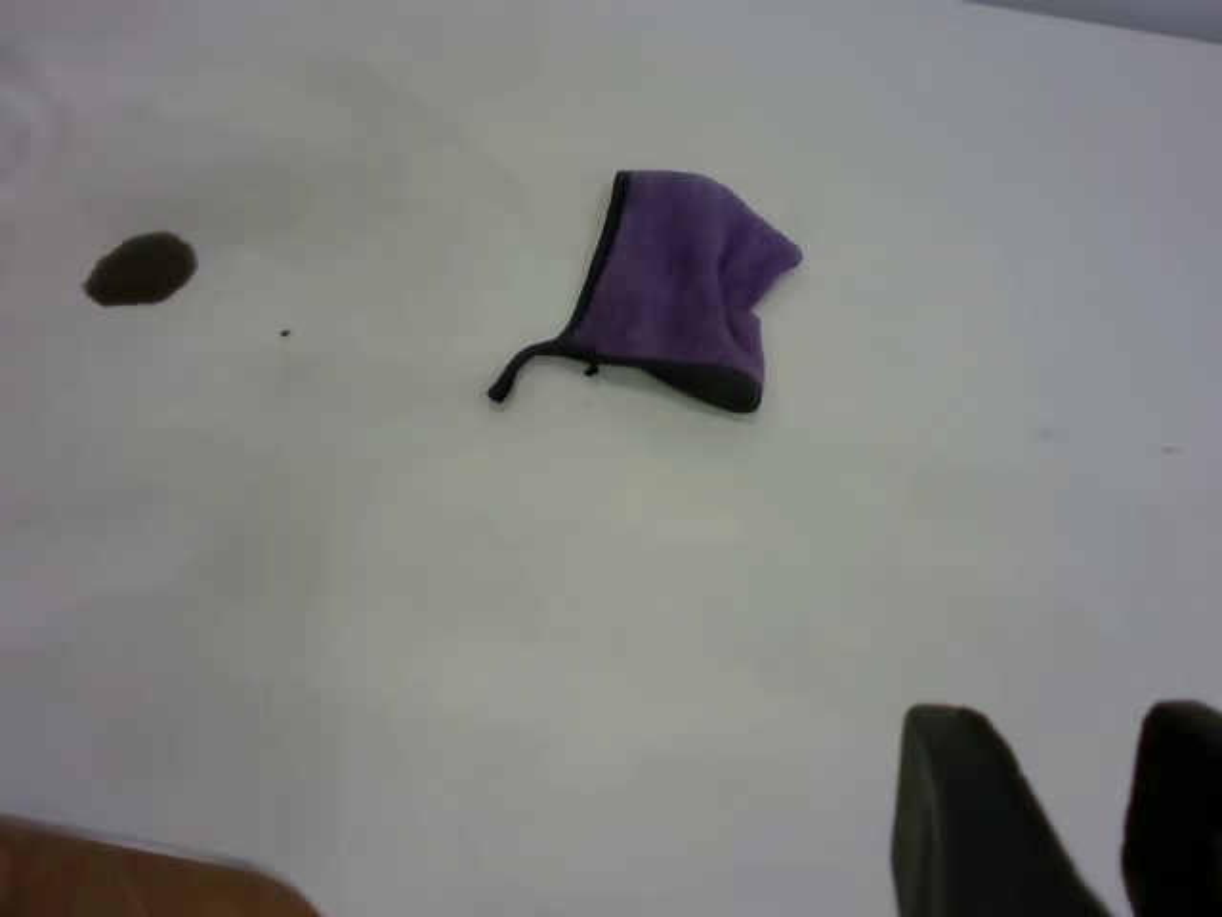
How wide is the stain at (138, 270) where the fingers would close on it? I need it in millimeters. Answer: That'd be about 52mm.
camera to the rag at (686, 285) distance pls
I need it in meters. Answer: It's about 0.570m away.
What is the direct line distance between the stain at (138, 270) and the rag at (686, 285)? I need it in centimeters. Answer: roughly 27.2cm
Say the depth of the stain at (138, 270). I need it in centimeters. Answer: About 58.1cm from the camera.
